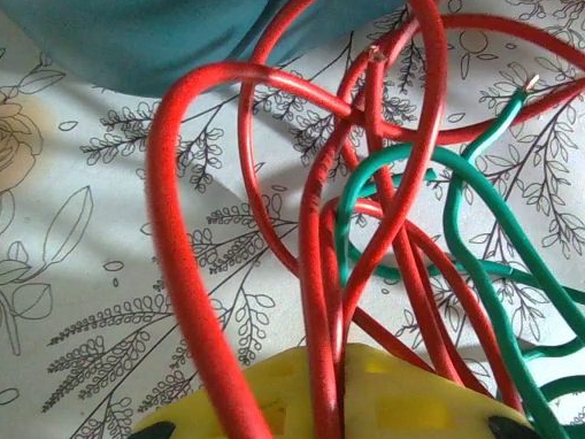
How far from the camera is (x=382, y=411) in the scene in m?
0.066

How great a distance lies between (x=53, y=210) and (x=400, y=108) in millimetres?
94

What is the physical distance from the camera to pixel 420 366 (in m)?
0.101

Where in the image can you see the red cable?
[321, 275]

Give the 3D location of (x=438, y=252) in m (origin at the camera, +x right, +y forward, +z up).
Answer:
(0.032, 0.097, -0.007)

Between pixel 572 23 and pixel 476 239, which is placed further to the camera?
pixel 572 23

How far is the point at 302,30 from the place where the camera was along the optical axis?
0.373ft

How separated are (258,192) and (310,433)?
0.206 ft

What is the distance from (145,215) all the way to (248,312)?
3.5 centimetres

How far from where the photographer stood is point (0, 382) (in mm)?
103

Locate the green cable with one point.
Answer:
(453, 222)

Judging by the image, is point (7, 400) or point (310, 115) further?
point (310, 115)

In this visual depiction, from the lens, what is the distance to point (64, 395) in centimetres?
10.2

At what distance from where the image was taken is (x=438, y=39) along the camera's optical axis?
0.076 meters

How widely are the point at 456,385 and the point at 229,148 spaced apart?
0.079 meters

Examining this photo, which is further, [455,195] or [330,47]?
[330,47]

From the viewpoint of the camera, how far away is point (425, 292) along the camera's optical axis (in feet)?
0.311

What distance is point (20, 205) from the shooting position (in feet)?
0.373

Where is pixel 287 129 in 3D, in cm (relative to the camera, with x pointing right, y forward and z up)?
(-0.1, 12.1, 2.4)
